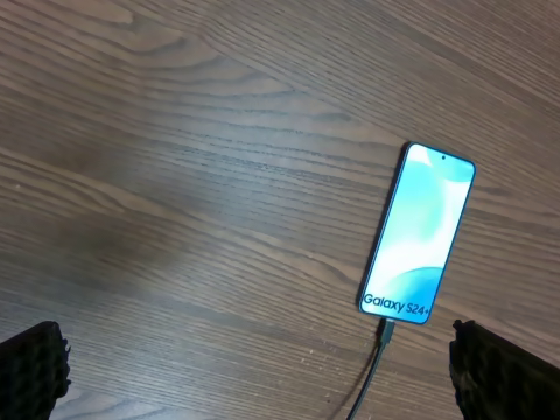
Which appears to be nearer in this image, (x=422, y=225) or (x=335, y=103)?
(x=335, y=103)

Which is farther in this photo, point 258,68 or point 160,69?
point 258,68

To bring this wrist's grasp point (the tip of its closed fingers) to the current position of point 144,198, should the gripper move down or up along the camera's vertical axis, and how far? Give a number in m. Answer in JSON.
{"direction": "up", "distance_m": 0.042}

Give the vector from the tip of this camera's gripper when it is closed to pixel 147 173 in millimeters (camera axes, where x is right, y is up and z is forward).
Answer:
(-91, 62, 185)

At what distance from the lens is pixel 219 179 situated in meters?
0.298

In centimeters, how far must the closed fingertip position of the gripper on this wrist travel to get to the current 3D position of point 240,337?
23.9

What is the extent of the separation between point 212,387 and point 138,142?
212mm

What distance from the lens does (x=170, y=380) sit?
1.005 feet

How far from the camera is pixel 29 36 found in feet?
0.803

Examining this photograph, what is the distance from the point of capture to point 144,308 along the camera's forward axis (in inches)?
11.49

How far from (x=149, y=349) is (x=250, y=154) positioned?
17.7 cm

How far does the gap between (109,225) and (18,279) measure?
0.248 feet

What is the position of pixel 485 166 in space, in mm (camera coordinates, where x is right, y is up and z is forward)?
(194, 42, 375)

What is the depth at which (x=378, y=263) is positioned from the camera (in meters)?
0.344

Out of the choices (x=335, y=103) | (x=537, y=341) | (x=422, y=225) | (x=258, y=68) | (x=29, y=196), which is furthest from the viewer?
(x=537, y=341)

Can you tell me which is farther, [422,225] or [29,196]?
[422,225]

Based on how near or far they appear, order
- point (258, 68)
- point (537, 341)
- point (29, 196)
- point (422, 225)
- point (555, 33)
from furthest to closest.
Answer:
1. point (537, 341)
2. point (555, 33)
3. point (422, 225)
4. point (258, 68)
5. point (29, 196)

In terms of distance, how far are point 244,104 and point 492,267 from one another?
29.4cm

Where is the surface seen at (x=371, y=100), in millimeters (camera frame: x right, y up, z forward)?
(77, 93, 330)

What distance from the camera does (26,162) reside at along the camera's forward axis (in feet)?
0.831

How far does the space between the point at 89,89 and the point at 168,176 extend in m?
0.083

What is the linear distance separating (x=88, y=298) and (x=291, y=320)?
168 millimetres

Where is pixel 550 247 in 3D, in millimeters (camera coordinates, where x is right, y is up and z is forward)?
(278, -39, 413)

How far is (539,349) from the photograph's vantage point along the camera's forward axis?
42.8 centimetres

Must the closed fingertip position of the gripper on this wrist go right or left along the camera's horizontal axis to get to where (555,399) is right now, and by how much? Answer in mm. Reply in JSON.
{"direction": "right", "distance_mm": 56}

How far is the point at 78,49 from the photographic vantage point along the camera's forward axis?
25.5cm

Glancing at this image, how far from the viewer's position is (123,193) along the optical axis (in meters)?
0.276
